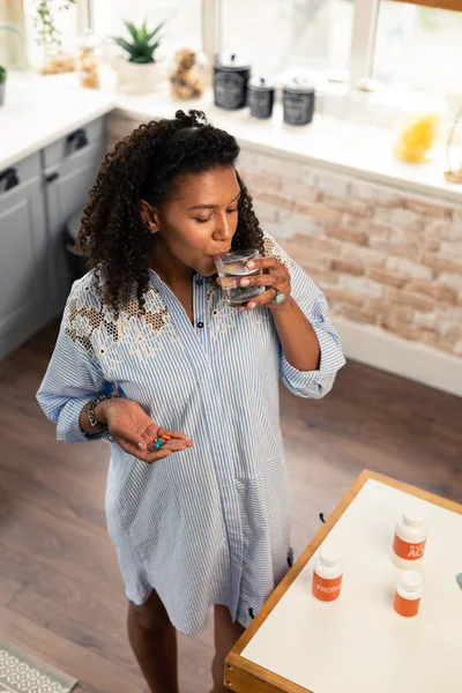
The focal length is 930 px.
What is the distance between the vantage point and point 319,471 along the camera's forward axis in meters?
3.13

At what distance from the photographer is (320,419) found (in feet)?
11.0

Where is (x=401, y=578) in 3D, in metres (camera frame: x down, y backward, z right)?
(0.43, -1.73, 0.32)

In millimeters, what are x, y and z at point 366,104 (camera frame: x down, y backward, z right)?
(-932, -3570, 523)

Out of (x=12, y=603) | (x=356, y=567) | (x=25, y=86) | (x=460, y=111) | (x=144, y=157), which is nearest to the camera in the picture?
(x=144, y=157)

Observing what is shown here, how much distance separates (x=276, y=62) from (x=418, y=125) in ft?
2.53

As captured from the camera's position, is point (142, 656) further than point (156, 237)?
Yes

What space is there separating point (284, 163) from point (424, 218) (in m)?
0.55

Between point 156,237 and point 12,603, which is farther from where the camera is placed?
point 12,603

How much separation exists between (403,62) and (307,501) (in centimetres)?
171

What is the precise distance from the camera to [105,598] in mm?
2674

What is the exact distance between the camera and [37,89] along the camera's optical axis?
3.76m

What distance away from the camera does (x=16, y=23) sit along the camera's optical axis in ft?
12.5

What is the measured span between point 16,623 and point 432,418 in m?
1.62

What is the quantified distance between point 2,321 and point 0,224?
398 millimetres

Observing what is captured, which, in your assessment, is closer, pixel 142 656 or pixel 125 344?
pixel 125 344

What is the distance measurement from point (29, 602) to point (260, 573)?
1.06 meters

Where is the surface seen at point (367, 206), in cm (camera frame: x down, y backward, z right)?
(-50, -331, 49)

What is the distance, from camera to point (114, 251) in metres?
1.61

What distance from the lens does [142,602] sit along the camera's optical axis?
2027mm

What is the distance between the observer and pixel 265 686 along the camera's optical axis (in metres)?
1.62

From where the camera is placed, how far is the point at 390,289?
3426mm

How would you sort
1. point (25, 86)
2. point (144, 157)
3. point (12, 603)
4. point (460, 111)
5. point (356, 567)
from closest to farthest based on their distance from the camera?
point (144, 157)
point (356, 567)
point (12, 603)
point (460, 111)
point (25, 86)
